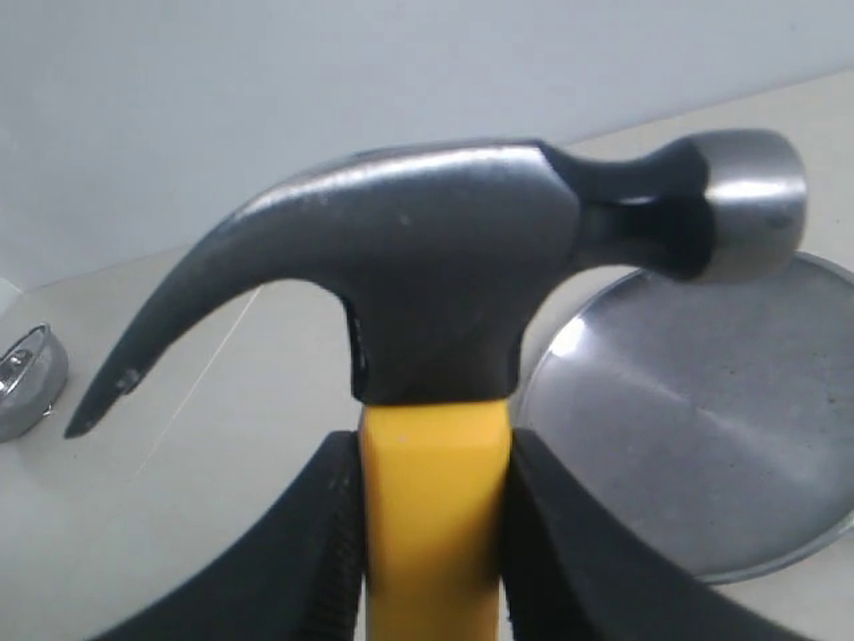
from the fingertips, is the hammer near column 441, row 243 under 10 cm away Yes.
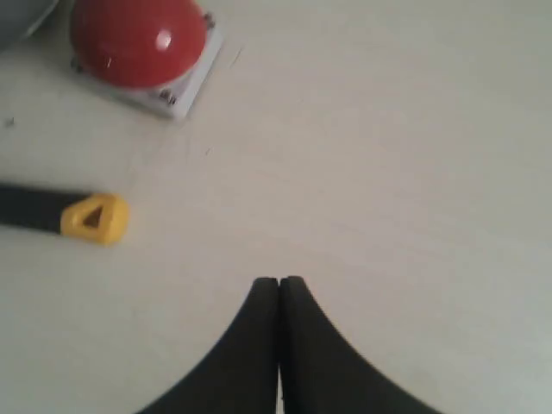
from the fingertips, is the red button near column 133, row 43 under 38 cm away Yes.
